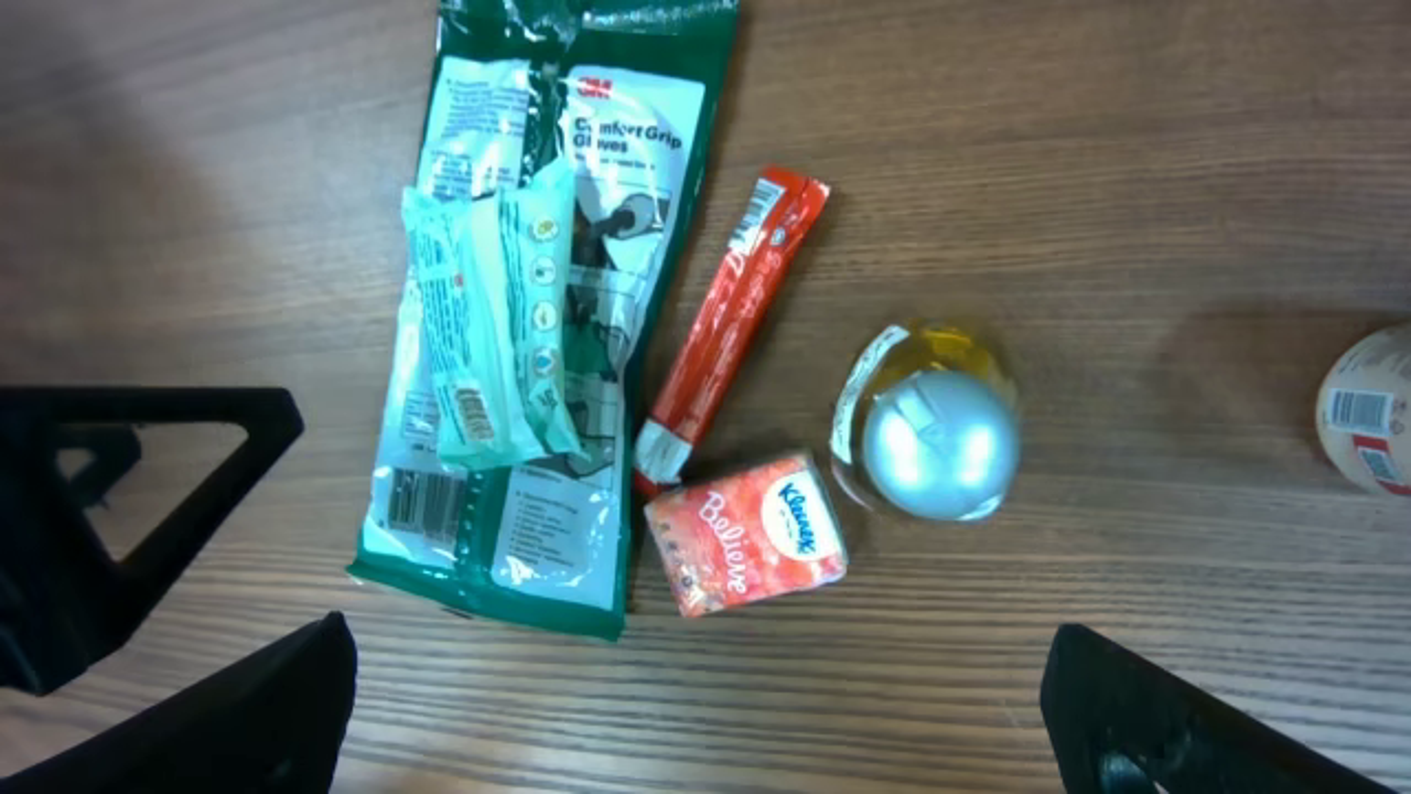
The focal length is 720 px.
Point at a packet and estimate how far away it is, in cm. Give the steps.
Location: (785, 199)
Edges: (641, 491), (799, 175)
Size in pixels = √((799 - 641)² + (491 - 175)²) = 353 px
Real size ≈ 15.4 cm
Depth = focal length · real size / size in pixels = 720 · 15.4 / 353 = 31.4 cm
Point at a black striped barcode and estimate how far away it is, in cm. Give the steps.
Location: (428, 495)
Edges: (392, 497), (458, 512)
Size in pixels = √((458 - 392)² + (512 - 497)²) = 68 px
Real size ≈ 3.4 cm
Depth = focal length · real size / size in pixels = 720 · 3.4 / 68 = 36.0 cm
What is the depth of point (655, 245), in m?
0.31
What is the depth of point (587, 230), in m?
0.32
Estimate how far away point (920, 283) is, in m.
0.30
